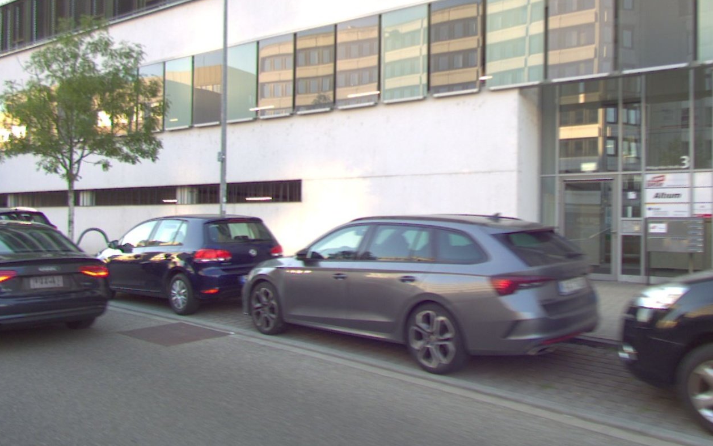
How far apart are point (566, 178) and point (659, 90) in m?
5.15

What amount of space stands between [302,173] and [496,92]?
566 centimetres

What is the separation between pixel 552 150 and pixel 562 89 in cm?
189

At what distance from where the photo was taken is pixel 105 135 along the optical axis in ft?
41.9

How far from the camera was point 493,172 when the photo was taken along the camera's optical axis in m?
12.0

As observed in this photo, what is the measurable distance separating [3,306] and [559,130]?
1076 cm

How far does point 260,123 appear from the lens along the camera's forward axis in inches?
637

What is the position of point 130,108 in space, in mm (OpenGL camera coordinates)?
(-5271, 2622, -13826)

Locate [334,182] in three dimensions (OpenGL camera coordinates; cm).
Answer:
(-53, 101, -1455)

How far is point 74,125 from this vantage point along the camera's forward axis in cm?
1327

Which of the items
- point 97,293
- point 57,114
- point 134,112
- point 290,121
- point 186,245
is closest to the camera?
point 97,293

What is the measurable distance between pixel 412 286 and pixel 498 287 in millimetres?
984

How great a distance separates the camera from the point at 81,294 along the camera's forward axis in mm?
6363

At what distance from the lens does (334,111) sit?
47.8ft

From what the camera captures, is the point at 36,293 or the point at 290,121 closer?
the point at 36,293

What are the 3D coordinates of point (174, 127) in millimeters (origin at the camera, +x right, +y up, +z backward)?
(-5597, 2881, -18150)

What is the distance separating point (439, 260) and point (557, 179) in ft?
31.7

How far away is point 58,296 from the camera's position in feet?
20.4

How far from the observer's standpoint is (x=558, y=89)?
1246 cm

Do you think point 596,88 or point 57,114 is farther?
point 596,88

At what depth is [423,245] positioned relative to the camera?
5621 millimetres

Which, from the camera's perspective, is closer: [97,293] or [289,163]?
[97,293]

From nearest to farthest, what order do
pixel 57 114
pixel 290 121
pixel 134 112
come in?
pixel 57 114 → pixel 134 112 → pixel 290 121
